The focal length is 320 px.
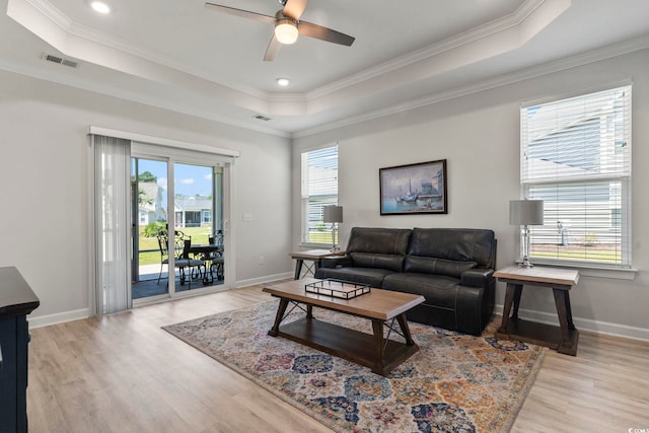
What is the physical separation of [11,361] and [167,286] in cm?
390

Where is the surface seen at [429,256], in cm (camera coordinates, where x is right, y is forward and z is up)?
(133, 407, -50)

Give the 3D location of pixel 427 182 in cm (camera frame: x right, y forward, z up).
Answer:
(142, 443, 47)

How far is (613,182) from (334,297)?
2971 mm

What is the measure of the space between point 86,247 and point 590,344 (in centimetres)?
539

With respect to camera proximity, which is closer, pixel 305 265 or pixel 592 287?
pixel 592 287

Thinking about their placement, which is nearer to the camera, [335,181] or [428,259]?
[428,259]

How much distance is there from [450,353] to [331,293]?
114 cm

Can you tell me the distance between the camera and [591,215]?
3.28 metres

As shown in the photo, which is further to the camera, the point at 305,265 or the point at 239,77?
the point at 305,265

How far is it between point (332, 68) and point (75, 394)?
4082 mm

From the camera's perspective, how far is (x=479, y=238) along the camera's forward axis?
376 cm

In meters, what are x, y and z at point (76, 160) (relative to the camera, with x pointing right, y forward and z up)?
(-2.89, 3.76, 0.65)

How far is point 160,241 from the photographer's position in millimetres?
4801

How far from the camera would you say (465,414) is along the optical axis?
6.32 ft

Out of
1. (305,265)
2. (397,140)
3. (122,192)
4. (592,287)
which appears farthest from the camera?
(305,265)

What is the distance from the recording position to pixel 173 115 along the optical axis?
15.0ft

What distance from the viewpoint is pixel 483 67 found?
11.6 ft

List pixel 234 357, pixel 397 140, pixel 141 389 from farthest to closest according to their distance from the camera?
pixel 397 140 > pixel 234 357 > pixel 141 389

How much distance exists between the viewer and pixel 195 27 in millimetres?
3221

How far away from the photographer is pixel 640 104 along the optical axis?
119 inches

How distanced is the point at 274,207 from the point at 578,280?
4.49 metres

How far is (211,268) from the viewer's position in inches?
213
